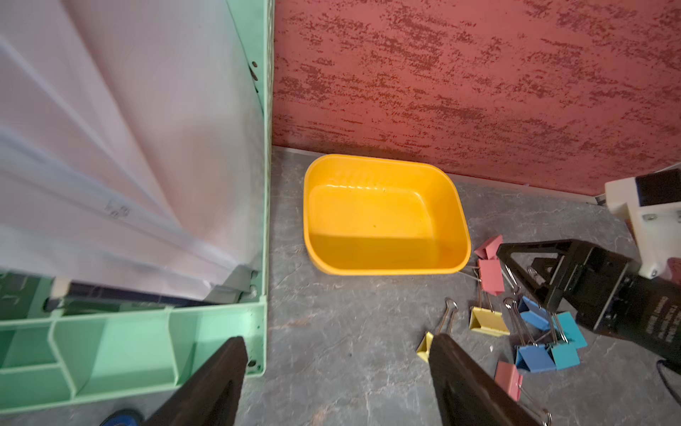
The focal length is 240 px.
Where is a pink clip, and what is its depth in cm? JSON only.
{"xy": [486, 252], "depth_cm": 41.5}
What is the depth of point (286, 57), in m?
0.293
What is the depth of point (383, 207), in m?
0.410
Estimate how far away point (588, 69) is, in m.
0.305
